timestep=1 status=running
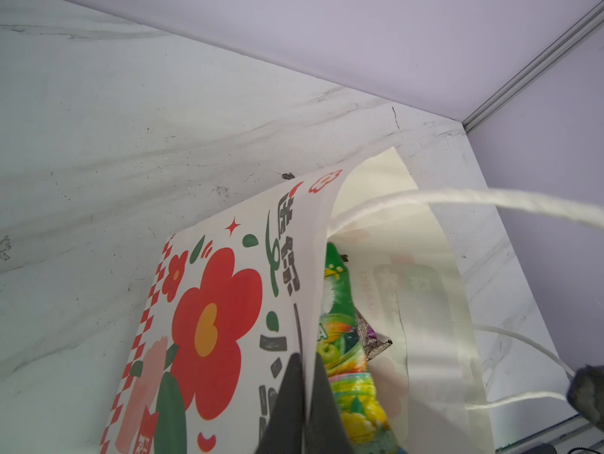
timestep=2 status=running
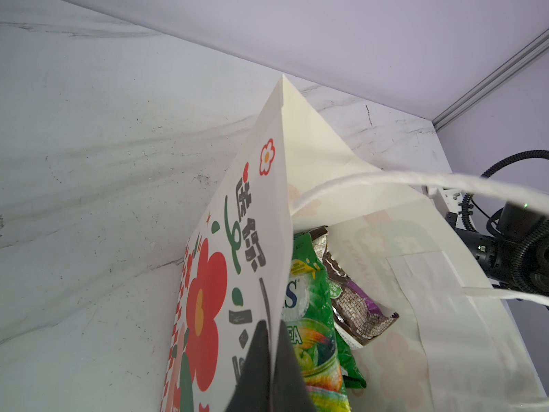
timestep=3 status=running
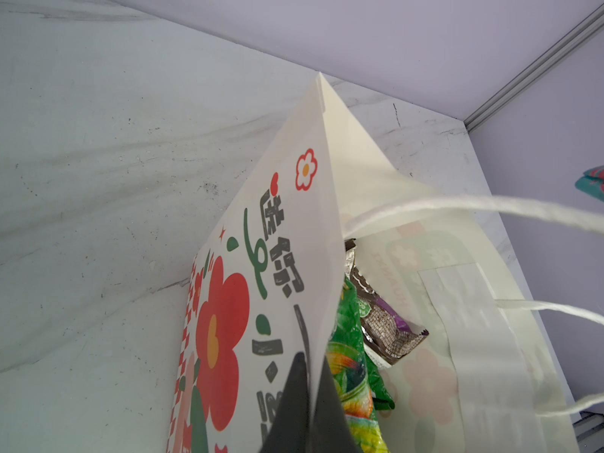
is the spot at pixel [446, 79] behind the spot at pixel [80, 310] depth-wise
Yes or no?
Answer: yes
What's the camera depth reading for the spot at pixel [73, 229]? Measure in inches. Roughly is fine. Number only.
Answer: 12
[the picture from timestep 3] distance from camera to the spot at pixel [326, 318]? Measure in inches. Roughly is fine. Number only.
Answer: 3
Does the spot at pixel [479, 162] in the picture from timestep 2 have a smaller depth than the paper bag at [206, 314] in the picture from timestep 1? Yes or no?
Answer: no
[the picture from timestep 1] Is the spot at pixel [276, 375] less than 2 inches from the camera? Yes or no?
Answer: no
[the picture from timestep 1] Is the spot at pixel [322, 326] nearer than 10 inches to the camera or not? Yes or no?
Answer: yes
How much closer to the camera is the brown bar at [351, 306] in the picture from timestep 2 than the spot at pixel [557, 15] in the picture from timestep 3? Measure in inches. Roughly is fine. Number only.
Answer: 12
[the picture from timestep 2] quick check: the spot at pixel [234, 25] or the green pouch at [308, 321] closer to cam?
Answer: green pouch at [308, 321]
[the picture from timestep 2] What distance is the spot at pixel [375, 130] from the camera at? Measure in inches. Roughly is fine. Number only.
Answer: 24
